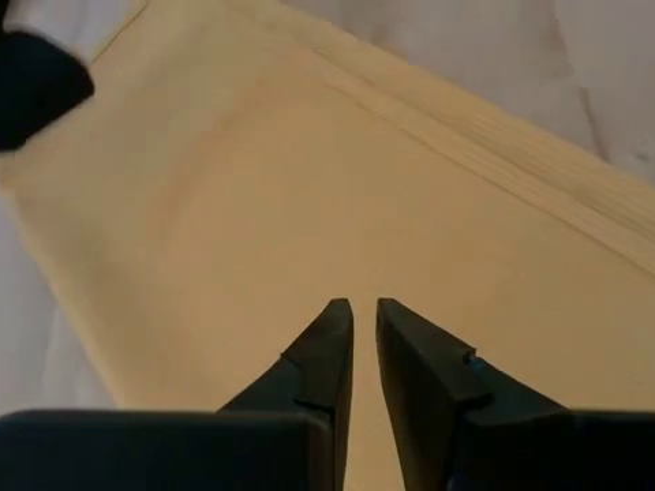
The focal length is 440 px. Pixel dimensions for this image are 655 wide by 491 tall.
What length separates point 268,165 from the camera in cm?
26.1

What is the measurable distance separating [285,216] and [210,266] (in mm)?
53

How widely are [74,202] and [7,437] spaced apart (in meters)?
0.330

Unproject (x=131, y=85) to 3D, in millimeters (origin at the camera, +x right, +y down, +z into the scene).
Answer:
(-152, -124, 340)

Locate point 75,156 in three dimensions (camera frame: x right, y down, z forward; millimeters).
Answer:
(-194, -69, 338)

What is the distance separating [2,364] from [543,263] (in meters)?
0.338

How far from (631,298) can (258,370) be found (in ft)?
0.540

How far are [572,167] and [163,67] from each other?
0.288 meters

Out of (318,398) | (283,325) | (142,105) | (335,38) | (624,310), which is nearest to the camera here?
(318,398)

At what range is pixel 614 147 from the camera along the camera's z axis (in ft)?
0.621

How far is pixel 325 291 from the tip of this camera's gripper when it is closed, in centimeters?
11.1

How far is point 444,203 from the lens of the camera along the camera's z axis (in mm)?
211

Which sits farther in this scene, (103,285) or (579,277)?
(103,285)

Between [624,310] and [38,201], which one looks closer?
[624,310]

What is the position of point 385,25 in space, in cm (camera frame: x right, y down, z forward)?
(3.4, -13.0, 26.1)

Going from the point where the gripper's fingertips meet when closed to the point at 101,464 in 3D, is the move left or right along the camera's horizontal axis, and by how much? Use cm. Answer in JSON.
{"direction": "left", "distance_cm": 2.8}

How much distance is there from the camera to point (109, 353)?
26.0 centimetres

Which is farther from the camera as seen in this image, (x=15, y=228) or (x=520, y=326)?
(x=15, y=228)

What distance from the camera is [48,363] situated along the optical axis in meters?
0.277

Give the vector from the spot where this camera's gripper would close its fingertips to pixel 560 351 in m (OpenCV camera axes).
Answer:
(0.082, 0.021, 0.063)

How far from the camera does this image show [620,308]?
16.9 centimetres

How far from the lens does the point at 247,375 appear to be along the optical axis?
22.0cm

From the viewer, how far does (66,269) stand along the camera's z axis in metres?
0.300

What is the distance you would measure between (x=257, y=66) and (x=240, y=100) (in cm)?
2.7

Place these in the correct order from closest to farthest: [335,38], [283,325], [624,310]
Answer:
[624,310] → [283,325] → [335,38]

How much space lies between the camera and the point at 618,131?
0.626 feet

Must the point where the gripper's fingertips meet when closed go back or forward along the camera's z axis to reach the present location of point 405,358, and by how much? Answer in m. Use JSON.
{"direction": "back", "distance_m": 0.026}
